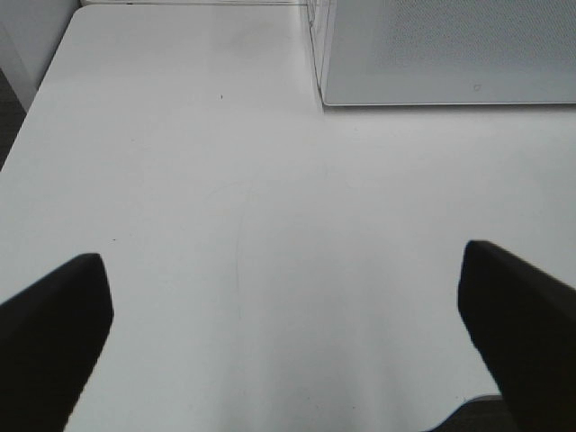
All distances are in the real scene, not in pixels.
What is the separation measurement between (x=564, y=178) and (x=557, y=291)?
46.0cm

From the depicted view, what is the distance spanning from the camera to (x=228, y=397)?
0.33 metres

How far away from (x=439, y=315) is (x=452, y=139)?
0.23 meters

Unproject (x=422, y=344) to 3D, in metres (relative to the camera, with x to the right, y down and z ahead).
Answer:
(0.110, 0.120, 0.362)

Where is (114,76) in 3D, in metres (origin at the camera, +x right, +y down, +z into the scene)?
(-0.220, -0.155, 0.575)

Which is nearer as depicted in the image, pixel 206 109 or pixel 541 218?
pixel 541 218

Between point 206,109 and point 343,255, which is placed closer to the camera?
point 343,255

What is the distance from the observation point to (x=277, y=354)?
0.35 meters

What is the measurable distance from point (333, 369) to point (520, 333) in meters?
0.27

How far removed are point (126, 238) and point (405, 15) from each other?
0.35 metres

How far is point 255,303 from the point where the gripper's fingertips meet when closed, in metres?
0.27

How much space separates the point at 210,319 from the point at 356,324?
4.80 inches

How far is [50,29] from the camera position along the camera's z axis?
599 millimetres

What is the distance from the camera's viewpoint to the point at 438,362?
0.35 meters

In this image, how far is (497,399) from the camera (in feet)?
1.11

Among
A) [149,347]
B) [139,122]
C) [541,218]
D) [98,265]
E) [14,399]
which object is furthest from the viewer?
[139,122]

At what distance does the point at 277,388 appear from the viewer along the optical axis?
33.6 cm

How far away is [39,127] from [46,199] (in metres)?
0.11

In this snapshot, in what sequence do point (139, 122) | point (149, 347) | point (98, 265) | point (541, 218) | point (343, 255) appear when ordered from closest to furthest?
point (98, 265), point (149, 347), point (343, 255), point (541, 218), point (139, 122)

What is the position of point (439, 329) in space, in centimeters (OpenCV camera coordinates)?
(12.7, 11.1, 37.0)

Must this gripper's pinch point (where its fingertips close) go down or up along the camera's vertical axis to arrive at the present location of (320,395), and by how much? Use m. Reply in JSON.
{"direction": "down", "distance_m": 0.117}

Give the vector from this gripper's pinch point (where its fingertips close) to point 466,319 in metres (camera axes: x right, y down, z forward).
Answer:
(0.049, 0.002, 0.001)

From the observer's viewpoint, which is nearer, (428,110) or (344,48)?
(344,48)

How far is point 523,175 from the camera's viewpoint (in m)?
0.48

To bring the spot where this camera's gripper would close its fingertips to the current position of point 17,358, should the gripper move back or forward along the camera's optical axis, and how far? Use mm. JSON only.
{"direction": "back", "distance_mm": 40}

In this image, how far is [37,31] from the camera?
0.56 meters

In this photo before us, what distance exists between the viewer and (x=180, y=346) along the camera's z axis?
35.4 centimetres
